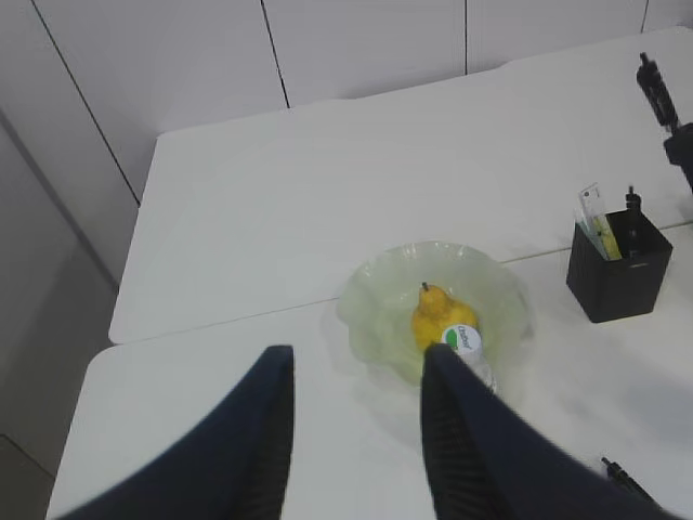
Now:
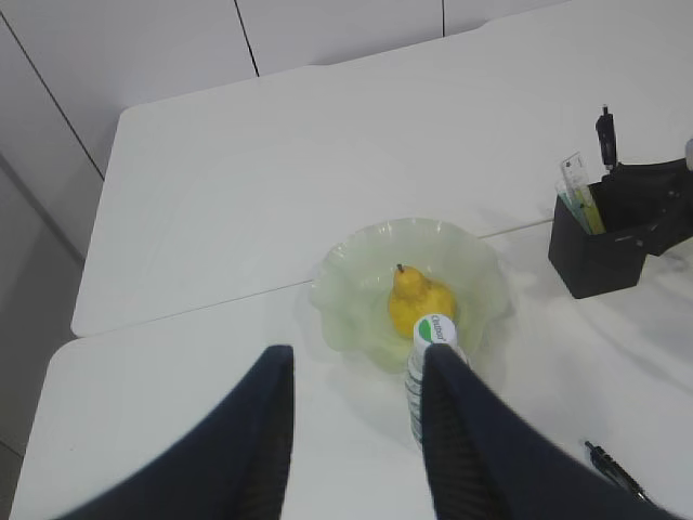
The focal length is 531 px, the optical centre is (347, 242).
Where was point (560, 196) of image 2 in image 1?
[578, 224]
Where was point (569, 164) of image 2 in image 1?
[587, 193]
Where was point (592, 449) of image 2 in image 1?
[609, 465]
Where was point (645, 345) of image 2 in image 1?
[661, 368]
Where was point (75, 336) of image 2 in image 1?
[112, 343]
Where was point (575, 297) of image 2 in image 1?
[593, 321]
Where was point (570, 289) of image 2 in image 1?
[587, 314]
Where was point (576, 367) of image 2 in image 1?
[594, 387]
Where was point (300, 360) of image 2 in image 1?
[325, 371]
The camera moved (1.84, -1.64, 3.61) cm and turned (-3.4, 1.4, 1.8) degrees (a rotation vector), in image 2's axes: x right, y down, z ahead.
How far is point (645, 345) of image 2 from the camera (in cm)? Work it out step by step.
Same point in image 1: (661, 368)
Lens distortion: small
Without the rotation = (661, 368) rotated by (3.4, -1.4, -1.8) degrees = (643, 324)
Shift in y = 324 - 345 = -21 px
Pixels from centre = 324 - 242 = 82 px
Depth = (focal length * move down - pixels from centre * move ahead) / shift = (531 * (-1.64) - 82 * 3.61) / (-21) = (-870.84 - 296.02) / (-21) = -1166.86 / (-21) = 55.6 cm
